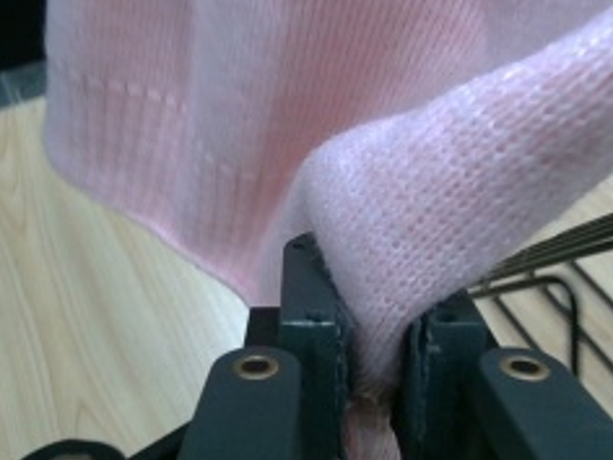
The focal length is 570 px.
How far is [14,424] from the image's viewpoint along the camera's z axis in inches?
11.70

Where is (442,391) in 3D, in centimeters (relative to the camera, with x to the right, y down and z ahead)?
(1.9, 2.3, 7.8)

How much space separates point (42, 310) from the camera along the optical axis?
0.342 metres

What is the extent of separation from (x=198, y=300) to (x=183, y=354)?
1.48 inches

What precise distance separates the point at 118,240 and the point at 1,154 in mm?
136

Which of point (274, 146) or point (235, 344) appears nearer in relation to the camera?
point (274, 146)

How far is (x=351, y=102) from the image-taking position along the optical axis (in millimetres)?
137

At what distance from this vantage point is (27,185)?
1.346 feet

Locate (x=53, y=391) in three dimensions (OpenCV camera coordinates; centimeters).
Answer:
(-14.1, 8.9, 31.0)

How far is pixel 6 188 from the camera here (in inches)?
16.04

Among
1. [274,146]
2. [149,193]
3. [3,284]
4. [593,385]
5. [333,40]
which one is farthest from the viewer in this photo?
[3,284]

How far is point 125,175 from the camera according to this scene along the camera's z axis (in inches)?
6.65

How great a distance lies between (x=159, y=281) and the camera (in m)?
0.356

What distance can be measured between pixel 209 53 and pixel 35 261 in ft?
0.902

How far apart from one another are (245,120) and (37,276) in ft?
0.891

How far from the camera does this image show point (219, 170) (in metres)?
0.158

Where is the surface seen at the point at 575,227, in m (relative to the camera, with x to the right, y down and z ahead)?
(0.179, -0.002, 0.374)

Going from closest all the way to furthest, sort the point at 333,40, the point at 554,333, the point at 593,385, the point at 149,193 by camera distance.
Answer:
the point at 333,40
the point at 149,193
the point at 593,385
the point at 554,333

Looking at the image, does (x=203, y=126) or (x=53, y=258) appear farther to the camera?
(x=53, y=258)

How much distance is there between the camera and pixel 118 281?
0.356 meters

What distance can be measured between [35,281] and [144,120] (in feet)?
0.788

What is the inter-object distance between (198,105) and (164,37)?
20 mm

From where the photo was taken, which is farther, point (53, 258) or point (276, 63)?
point (53, 258)
